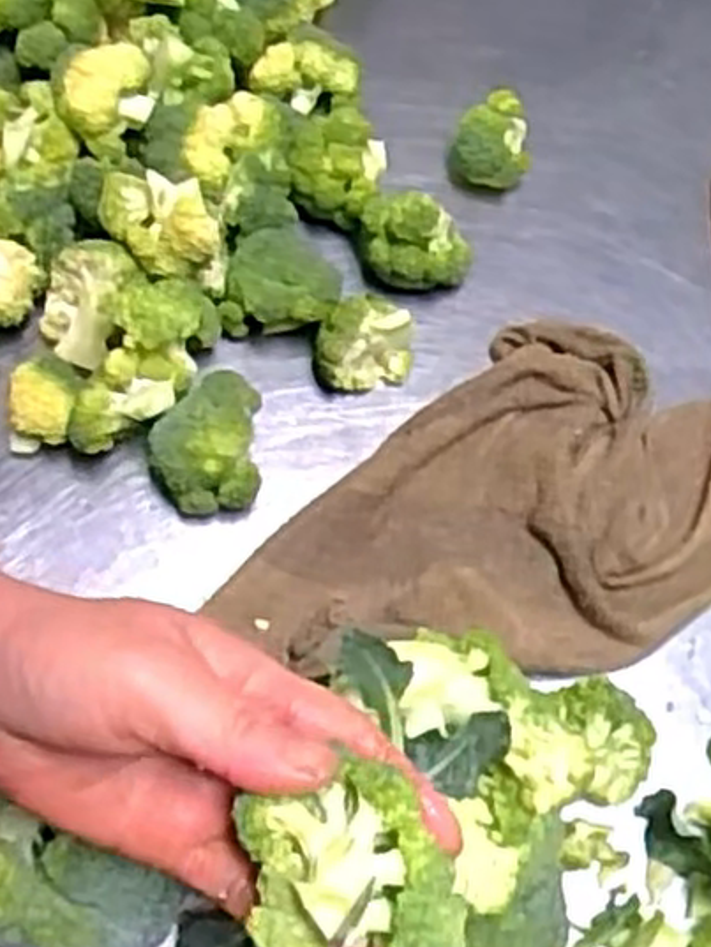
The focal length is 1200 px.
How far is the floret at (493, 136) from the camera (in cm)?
63.5
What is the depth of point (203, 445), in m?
0.529
